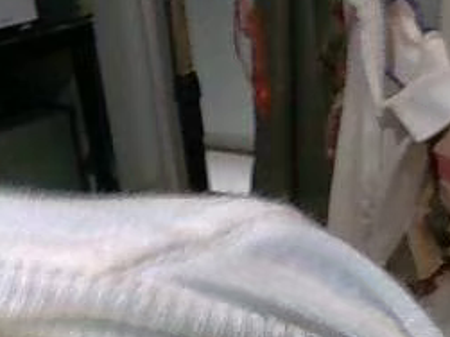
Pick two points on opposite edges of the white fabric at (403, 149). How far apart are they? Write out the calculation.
True size ≈ 21.6 cm
Edges: (396, 245), (413, 13)
Size in the image = √((413 - 396)² + (245 - 13)²) = 233 px
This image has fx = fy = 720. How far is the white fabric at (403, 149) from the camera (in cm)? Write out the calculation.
Depth = focal length × true size / size in the image = 720 × 21.6 / 233 = 66.7 cm
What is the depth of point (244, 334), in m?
0.07
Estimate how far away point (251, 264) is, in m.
0.07
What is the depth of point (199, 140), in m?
0.81
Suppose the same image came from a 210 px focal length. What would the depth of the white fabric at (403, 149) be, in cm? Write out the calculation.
Depth = focal length × true size / size in the image = 210 × 21.6 / 233 = 19.5 cm
